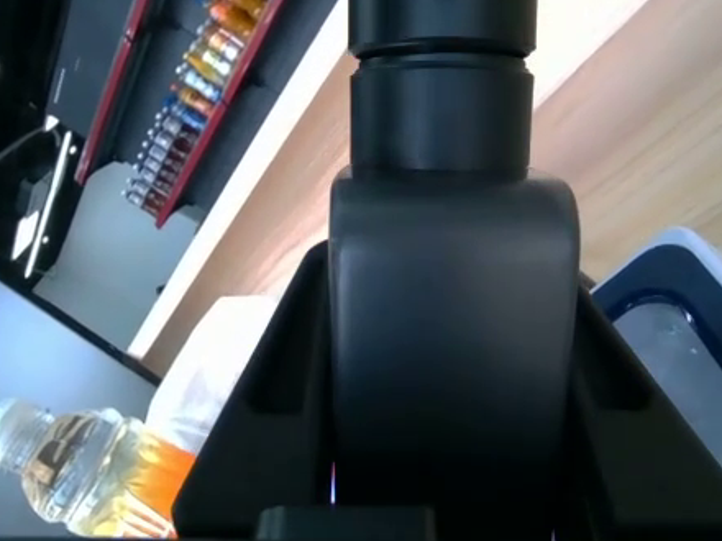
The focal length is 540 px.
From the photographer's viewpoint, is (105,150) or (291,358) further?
(105,150)

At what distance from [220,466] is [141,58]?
216.1 centimetres

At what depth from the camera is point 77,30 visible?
1966 mm

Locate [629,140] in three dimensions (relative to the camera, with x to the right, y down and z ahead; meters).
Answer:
(0.155, -0.075, 0.302)

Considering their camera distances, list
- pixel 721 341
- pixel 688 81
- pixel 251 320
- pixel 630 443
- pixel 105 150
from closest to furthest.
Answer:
pixel 630 443
pixel 721 341
pixel 688 81
pixel 251 320
pixel 105 150

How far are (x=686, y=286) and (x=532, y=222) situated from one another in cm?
8.6

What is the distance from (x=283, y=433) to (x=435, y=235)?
0.116 ft

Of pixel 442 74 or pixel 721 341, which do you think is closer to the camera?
pixel 442 74

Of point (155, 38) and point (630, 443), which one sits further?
point (155, 38)

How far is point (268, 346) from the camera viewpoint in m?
0.093

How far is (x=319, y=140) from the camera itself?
47.5cm

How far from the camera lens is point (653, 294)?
14.0 centimetres

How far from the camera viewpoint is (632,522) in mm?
62

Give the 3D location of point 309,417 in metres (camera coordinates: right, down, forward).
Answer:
(-0.007, 0.022, 0.080)

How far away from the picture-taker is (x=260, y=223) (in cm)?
55.8

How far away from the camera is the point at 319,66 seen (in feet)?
1.143

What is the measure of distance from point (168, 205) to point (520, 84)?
2.227 metres

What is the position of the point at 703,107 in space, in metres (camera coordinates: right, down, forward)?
(0.172, -0.082, 0.260)

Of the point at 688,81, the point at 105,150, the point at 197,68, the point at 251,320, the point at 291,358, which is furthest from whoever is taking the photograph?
the point at 105,150

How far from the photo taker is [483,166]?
8.1cm

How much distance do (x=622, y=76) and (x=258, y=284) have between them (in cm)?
42.8

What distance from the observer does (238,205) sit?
0.438m
